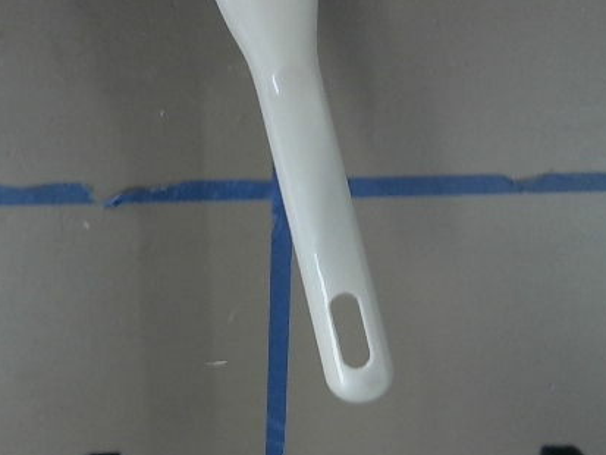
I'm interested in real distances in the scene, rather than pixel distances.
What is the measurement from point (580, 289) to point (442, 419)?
0.10 m

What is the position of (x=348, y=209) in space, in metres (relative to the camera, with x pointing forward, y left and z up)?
(0.235, -0.016, 0.006)

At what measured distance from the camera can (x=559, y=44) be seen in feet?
0.99

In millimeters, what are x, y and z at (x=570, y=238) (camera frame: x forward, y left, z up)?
(340, -132, -5)

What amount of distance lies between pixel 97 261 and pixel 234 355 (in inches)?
3.20

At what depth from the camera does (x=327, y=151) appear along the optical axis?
23.1cm

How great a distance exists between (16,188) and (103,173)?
0.04m

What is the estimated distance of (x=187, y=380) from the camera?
1.100 feet

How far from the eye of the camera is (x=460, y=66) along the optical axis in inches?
11.74

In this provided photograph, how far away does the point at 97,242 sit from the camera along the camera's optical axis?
0.30 metres

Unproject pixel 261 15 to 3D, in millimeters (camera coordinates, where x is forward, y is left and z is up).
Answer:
(225, 14, 71)

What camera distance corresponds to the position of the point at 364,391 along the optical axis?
0.24m

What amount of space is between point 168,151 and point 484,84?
0.14 meters

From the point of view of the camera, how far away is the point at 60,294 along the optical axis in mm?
308

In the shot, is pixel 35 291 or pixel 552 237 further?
pixel 552 237

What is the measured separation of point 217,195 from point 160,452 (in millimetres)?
142

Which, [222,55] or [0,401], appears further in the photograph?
[0,401]

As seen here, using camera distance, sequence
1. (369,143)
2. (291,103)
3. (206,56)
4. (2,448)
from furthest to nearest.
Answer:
(2,448)
(369,143)
(206,56)
(291,103)

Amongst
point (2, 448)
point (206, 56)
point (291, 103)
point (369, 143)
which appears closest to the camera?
point (291, 103)

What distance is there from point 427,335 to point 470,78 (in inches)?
5.11

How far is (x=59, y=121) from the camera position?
27.9cm

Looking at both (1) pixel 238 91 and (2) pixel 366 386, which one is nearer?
(2) pixel 366 386

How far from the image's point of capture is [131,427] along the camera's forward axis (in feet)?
1.11
